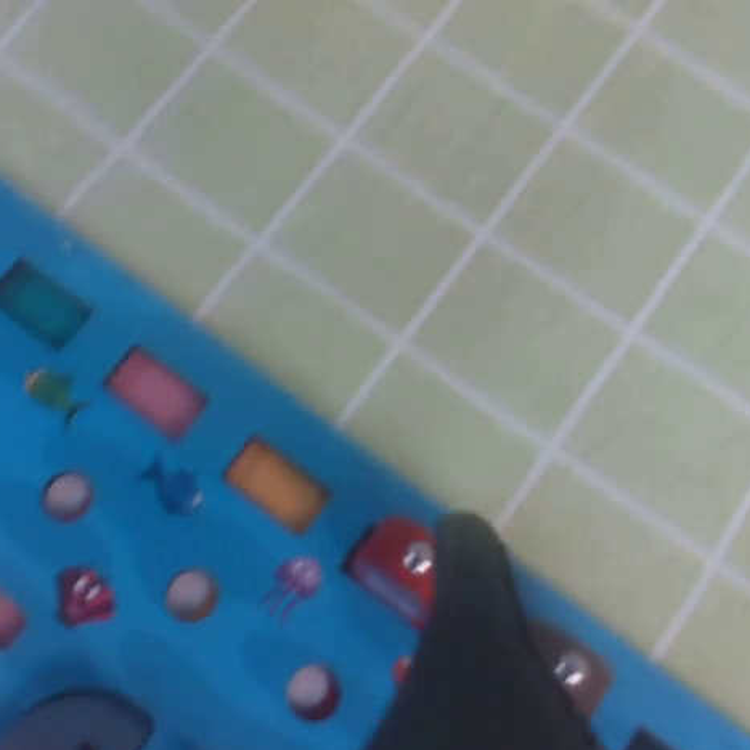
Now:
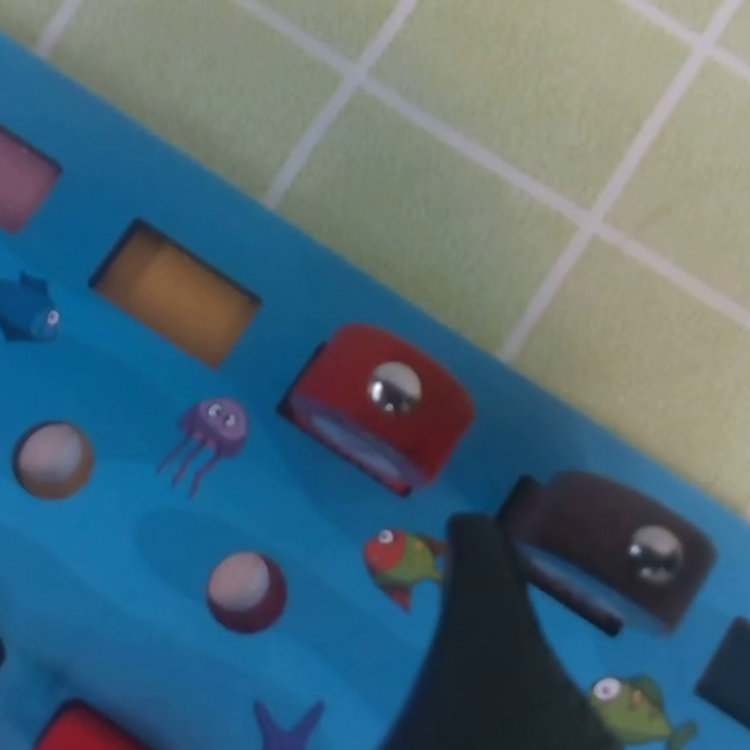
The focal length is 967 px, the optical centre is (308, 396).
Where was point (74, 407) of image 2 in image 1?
[208, 559]
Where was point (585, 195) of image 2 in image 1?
[548, 430]
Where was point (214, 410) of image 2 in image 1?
[298, 565]
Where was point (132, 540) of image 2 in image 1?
[242, 650]
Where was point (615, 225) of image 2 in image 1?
[568, 452]
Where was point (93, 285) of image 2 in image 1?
[225, 475]
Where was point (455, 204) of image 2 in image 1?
[462, 432]
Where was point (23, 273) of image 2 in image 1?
[180, 469]
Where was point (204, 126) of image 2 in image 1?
[298, 373]
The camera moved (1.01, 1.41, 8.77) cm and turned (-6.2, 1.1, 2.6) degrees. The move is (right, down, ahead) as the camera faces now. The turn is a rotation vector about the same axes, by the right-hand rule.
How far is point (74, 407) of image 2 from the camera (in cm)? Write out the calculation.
In image 1: (208, 559)
Lens distortion: small
With the camera's turn undone = (208, 559) rotated by (6.2, -1.1, -2.6) degrees = (196, 458)
Parallax in x = 196 - 74 = 122 px
Pixels from centre = 196 - 308 = -112 px
Depth = (focal length · move right - pixels from centre · move ahead) / parallax = (967 · 1.01 - (-112) · 8.77) / 122 = (976.67 - (-982.24)) / 122 = 1958.91 / 122 = 16.1 cm
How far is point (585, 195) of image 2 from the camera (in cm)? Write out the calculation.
In image 1: (548, 430)
Lens distortion: small
With the camera's turn undone = (548, 430) rotated by (6.2, -1.1, -2.6) degrees = (528, 315)
Parallax in y = 315 - 195 = 120 px
Pixels from centre = 315 - 396 = -81 px
Depth = (focal length · move down - pixels from centre · move ahead) / parallax = (967 · 1.41 - (-81) · 8.77) / 120 = (1363.47 - (-710.37)) / 120 = 2073.84 / 120 = 17.3 cm
